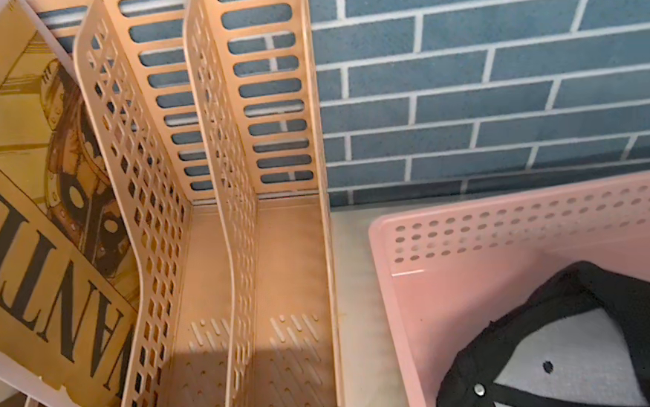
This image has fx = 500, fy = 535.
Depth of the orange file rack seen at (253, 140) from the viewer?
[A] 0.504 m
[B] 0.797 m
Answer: A
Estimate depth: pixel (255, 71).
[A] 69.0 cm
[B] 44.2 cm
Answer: B
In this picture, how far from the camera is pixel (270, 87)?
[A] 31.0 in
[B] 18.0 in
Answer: B
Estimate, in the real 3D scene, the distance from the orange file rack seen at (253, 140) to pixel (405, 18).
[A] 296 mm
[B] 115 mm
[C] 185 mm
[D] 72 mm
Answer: C
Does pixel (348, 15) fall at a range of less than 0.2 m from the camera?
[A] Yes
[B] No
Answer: B
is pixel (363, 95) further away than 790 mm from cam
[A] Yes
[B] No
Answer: B
